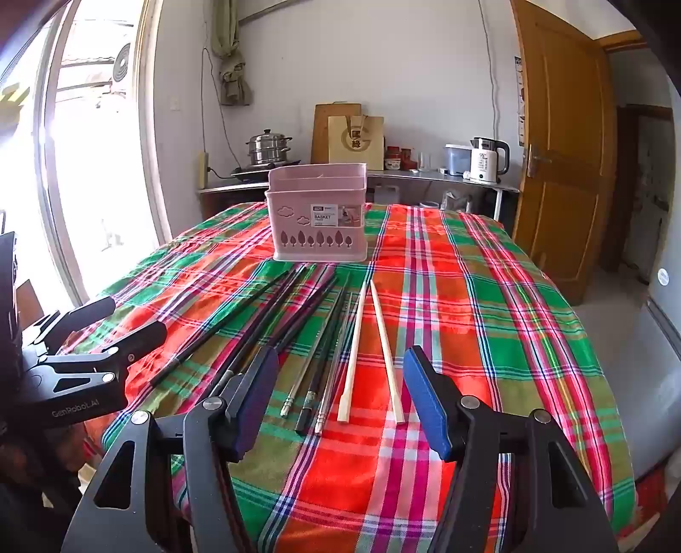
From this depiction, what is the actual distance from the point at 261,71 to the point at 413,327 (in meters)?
2.027

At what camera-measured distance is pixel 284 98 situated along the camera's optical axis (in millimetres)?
1457

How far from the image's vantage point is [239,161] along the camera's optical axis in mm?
1716

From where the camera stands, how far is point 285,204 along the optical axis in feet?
1.181

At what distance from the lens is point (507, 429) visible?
0.203ft

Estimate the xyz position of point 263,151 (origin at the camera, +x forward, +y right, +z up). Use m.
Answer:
(1.373, -0.447, 0.799)

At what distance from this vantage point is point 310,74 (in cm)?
134.1

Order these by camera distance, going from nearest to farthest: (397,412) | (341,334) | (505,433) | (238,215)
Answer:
1. (505,433)
2. (397,412)
3. (341,334)
4. (238,215)

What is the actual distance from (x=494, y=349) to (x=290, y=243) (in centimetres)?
31.3

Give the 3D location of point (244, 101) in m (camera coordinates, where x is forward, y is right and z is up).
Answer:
(1.454, -0.675, 1.330)

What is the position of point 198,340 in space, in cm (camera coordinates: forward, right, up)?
(24.2, -14.6, -5.7)

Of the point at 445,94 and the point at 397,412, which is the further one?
the point at 445,94

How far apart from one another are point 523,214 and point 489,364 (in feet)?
4.334

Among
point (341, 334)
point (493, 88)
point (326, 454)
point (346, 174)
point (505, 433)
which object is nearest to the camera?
point (505, 433)

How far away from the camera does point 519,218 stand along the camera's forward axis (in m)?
1.125

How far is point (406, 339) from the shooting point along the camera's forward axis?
0.243m

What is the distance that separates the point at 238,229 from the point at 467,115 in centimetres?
159.0

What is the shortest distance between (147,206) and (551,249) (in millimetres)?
2376

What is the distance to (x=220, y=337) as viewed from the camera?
0.254 m

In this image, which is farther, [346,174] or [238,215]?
[238,215]

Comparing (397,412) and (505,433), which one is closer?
(505,433)

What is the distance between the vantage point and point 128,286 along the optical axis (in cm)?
35.3

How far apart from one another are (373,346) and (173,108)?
1.650m
